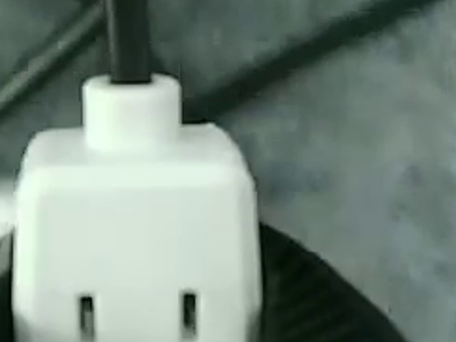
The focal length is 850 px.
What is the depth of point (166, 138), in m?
0.105
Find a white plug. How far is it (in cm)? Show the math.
Pixel: (137, 250)
Edge pixels: (13, 307), (259, 301)
Apparent span = sqrt((259 - 13)^2 + (307 - 301)^2) = 246 px
Actual span: about 2.9 cm
Distance from the camera = focal length * actual span / apparent span = 850 * 2.9 / 246 = 10.0 cm
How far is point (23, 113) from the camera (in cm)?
14.5
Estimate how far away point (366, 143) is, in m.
0.151
